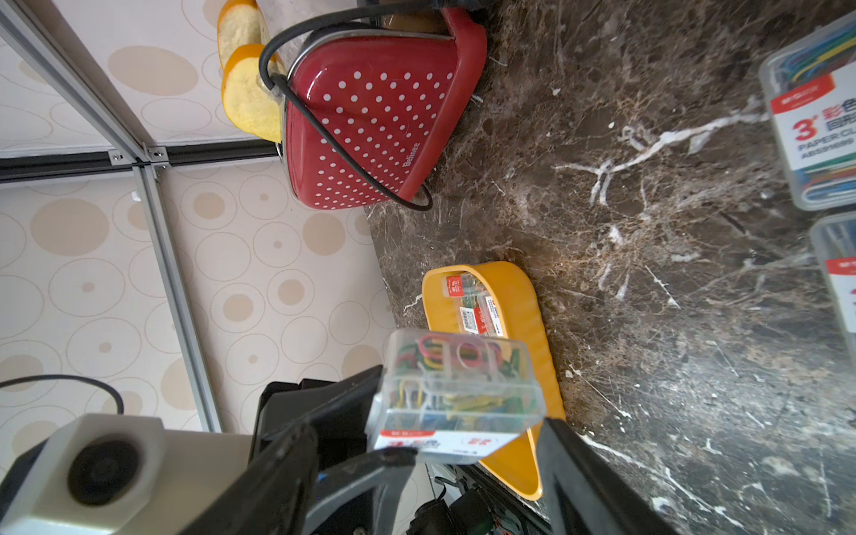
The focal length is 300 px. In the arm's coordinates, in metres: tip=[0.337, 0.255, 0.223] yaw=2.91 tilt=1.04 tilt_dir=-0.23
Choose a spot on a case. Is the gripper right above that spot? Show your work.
Case: at (453, 393)
Going straight down, the gripper lands at: (438, 430)
Offset right in the picture ≈ 0.001 m
Offset up in the picture ≈ 0.014 m
Picture right, in the arm's axes = (cos(yaw), sin(yaw)) = (cos(2.91), sin(2.91)) = (-0.973, 0.230)
Picture up, in the arm's axes = (-sin(yaw), cos(yaw)) = (-0.230, -0.973)
Move = offset right · picture right + offset up · picture up = 0.001 · (-0.973, 0.230) + 0.014 · (-0.230, -0.973) = (-0.004, -0.013) m
New position = tip + move = (0.337, 0.255) + (-0.004, -0.013) = (0.333, 0.242) m
Distance to move = √((-0.004)² + (-0.013)²) = 0.014 m
Lined up (within 0.02 m)? 0.014 < 0.02, so yes
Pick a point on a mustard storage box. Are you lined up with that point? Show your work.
Mustard storage box: at (523, 297)
Going straight down, the gripper lands at: (438, 430)
Offset right in the picture ≈ -0.122 m, after correcting for the viewing angle (in raw pixels, the point is right of the landing spot)
Offset up in the picture ≈ -0.075 m, after correcting for the viewing angle (in raw pixels, the point is above the landing spot)
Picture right, in the arm's axes = (cos(yaw), sin(yaw)) = (cos(2.91), sin(2.91)) = (-0.973, 0.230)
Picture up, in the arm's axes = (-sin(yaw), cos(yaw)) = (-0.230, -0.973)
Move = offset right · picture right + offset up · picture up = -0.122 · (-0.973, 0.230) + (-0.075) · (-0.230, -0.973) = (0.136, 0.045) m
New position = tip + move = (0.337, 0.255) + (0.136, 0.045) = (0.473, 0.300) m
Distance to move = √(0.136² + 0.045²) = 0.143 m
Lined up (within 0.02 m)? 0.143 ≥ 0.02, so no
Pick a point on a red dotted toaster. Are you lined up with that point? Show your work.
Red dotted toaster: at (379, 124)
Going straight down, the gripper lands at: (438, 430)
Offset right in the picture ≈ -0.263 m
Offset up in the picture ≈ 0.071 m
Picture right, in the arm's axes = (cos(yaw), sin(yaw)) = (cos(2.91), sin(2.91)) = (-0.973, 0.230)
Picture up, in the arm's axes = (-sin(yaw), cos(yaw)) = (-0.230, -0.973)
Move = offset right · picture right + offset up · picture up = -0.263 · (-0.973, 0.230) + 0.071 · (-0.230, -0.973) = (0.240, -0.130) m
New position = tip + move = (0.337, 0.255) + (0.240, -0.130) = (0.577, 0.125) m
Distance to move = √(0.240² + (-0.130)²) = 0.273 m
Lined up (within 0.02 m)? 0.273 ≥ 0.02, so no
